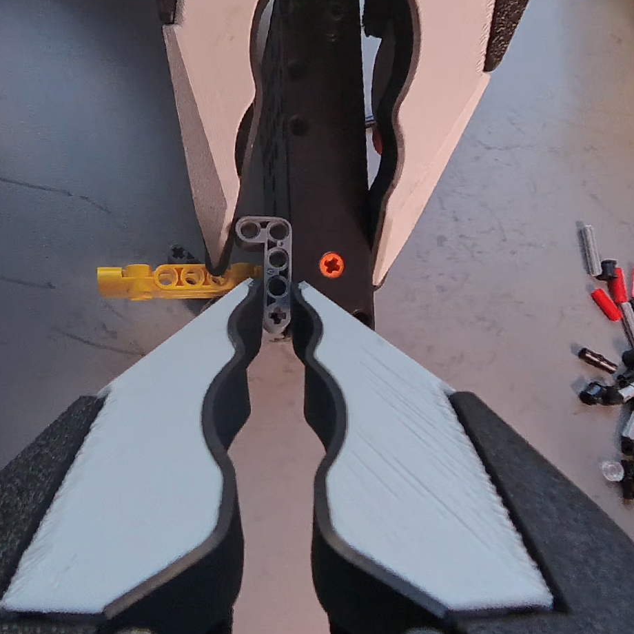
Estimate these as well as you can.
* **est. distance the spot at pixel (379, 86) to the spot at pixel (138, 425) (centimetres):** 15
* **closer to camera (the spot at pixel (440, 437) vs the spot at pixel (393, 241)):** spot at pixel (440, 437)
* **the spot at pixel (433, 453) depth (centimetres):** 8
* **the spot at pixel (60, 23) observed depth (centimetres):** 22
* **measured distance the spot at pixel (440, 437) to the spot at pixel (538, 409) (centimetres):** 17
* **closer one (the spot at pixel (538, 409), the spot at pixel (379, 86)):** spot at pixel (379, 86)
